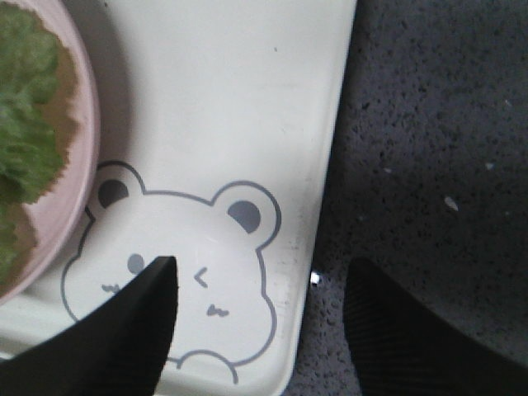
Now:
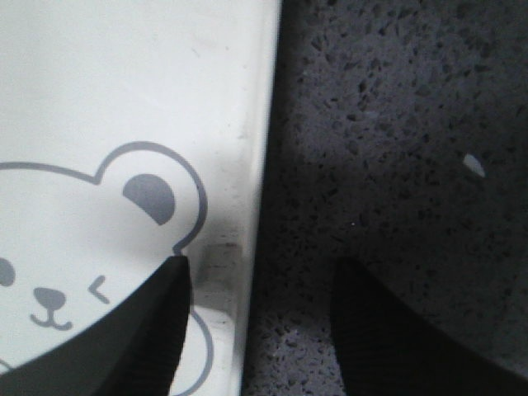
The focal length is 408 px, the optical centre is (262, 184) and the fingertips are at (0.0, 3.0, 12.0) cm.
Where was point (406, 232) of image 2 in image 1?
[410, 244]
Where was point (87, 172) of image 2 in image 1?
[206, 198]
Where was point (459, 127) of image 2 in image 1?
[441, 180]
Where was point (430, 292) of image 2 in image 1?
[426, 286]
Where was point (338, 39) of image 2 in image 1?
[368, 127]
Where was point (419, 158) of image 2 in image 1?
[417, 198]
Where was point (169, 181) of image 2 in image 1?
[258, 205]
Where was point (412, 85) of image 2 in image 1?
[411, 154]
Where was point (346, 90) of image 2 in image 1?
[372, 155]
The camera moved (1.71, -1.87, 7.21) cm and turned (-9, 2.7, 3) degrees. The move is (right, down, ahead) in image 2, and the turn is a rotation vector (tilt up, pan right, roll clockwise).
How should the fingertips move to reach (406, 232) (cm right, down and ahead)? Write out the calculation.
In image 1: (410, 244)
Lens distortion: small
Without the rotation = (410, 244) rotated by (9, -2.7, -3) degrees = (389, 172)
Disparity in y = 172 - 232 = -60 px
Pixels from centre = 172 - 184 = -12 px
Depth = (focal length · move down - pixels from centre · move ahead) / disparity = (408 · (-1.87) - (-12) · 7.21) / (-60) = (-762.96 - (-86.52)) / (-60) = -676.44 / (-60) = 11.3 cm
Right of the camera = (x - centre x) · depth / focal length = (406 - 262) · 11.3 / 408 = 4.0 cm
Down from the camera = (y - centre y) · depth / focal length = (232 - 184) · 11.3 / 408 = 1.3 cm
Offset = (right, down, depth) - fingertips = (4.0, 1.3, 11.3) - (0.0, 3.0, 12.0) = (4.0, -1.7, -0.7) cm
If I closed now, would that point be between the fingertips? no
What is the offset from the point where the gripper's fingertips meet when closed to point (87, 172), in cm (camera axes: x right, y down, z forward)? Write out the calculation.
In image 1: (206, 198)
Lens distortion: small
Without the rotation = (206, 198) rotated by (9, -2.7, -3) degrees = (185, 137)
Disparity in x = 185 - 87 = 98 px
Pixels from centre = 185 - 262 = -77 px
Depth = (focal length · move right - pixels from centre · move ahead) / disparity = (408 · 1.71 - (-77) · 7.21) / 98 = (697.68 - (-555.17)) / 98 = 1252.85 / 98 = 12.8 cm
Right of the camera = (x - centre x) · depth / focal length = (87 - 262) · 12.8 / 408 = -5.5 cm
Down from the camera = (y - centre y) · depth / focal length = (172 - 184) · 12.8 / 408 = -0.4 cm
Offset = (right, down, depth) - fingertips = (-5.5, -0.4, 12.8) - (0.0, 3.0, 12.0) = (-5.5, -3.4, 0.8) cm
If I closed now, would that point be between the fingertips? no
